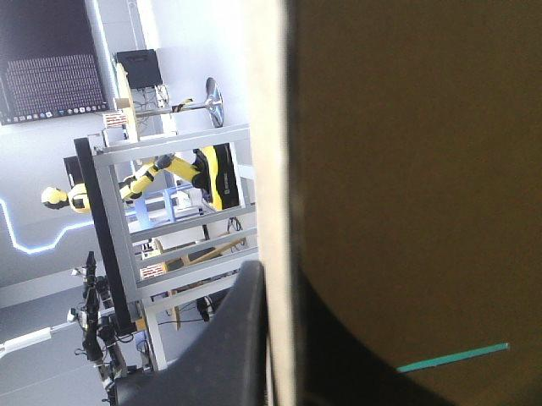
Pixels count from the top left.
**Question:** distance from camera to the surface at (163, 217)?
**Answer:** 16.0 feet

**Question:** Checking: how far is the surface at (229, 109) from my camera right now?
**Answer:** 12.3 feet

**Question:** Estimate how far from the lens the surface at (183, 261) is.
**Answer:** 10.8 feet

